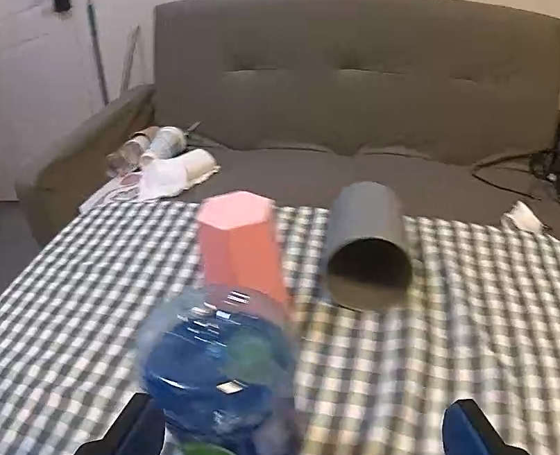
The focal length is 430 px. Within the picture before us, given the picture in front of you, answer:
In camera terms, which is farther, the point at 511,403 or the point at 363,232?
the point at 363,232

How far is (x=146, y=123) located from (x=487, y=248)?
109.7cm

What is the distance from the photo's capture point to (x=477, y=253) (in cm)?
38.0

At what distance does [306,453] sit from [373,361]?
8.6cm

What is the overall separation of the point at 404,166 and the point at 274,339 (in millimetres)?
947

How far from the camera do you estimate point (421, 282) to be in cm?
34.8

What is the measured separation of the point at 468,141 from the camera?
3.407 feet

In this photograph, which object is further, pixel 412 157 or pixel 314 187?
pixel 412 157

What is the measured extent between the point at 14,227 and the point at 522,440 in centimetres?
190.9

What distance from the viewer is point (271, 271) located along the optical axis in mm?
290

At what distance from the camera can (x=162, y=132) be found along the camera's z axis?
1125 millimetres

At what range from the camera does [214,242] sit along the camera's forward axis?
10.77 inches

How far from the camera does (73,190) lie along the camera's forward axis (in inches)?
37.69

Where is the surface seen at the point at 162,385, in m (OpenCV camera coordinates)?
(-0.046, 0.059, 0.152)

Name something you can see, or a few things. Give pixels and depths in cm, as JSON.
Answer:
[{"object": "blue plastic bottle", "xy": [222, 381], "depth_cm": 15.1}, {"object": "grey cup", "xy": [368, 254], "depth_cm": 36.9}]

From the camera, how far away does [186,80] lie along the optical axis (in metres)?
1.185

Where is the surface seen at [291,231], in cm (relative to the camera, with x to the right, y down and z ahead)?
(1.2, 0.4, 42.6)

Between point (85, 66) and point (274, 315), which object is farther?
point (85, 66)
